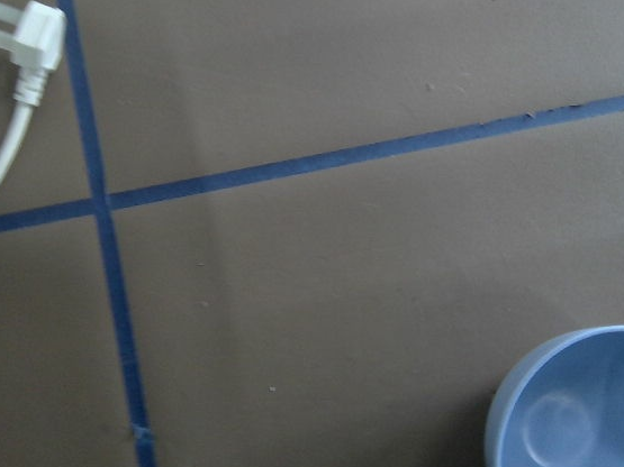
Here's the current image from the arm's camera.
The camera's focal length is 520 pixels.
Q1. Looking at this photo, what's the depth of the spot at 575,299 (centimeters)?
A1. 32.1 centimetres

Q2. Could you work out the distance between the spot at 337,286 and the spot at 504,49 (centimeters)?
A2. 18.2 centimetres

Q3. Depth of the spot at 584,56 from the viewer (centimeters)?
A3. 33.1 centimetres

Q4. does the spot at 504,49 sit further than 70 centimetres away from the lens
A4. no

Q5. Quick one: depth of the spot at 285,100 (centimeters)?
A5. 31.5 centimetres

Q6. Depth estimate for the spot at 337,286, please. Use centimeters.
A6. 31.1 centimetres

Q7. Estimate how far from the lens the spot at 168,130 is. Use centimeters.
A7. 30.9 centimetres

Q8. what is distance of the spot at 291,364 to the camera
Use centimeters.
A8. 30.6 centimetres

